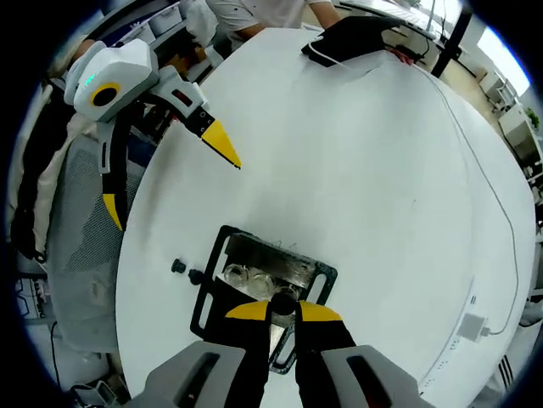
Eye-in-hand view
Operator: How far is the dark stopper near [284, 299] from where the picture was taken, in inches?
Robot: Roughly 4.6 inches.
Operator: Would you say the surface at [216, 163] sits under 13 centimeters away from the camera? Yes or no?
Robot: No
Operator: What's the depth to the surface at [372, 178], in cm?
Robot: Approximately 19.3 centimeters.
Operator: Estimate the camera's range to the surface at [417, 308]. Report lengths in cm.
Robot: That's 15.9 centimeters.
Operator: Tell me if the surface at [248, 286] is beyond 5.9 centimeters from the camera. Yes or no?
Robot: Yes
